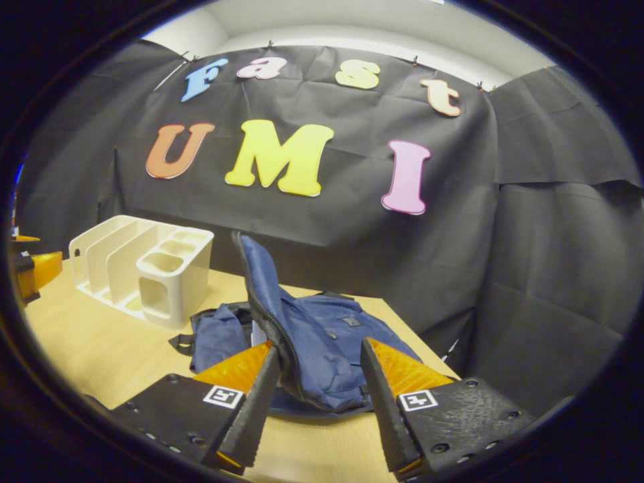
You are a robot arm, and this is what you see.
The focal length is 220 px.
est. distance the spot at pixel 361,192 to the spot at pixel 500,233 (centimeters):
61
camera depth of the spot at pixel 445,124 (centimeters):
74
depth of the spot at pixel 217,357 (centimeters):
31
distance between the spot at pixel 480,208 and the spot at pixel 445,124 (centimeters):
45
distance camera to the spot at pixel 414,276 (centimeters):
81
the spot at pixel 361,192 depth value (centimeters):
77
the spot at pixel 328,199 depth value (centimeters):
77
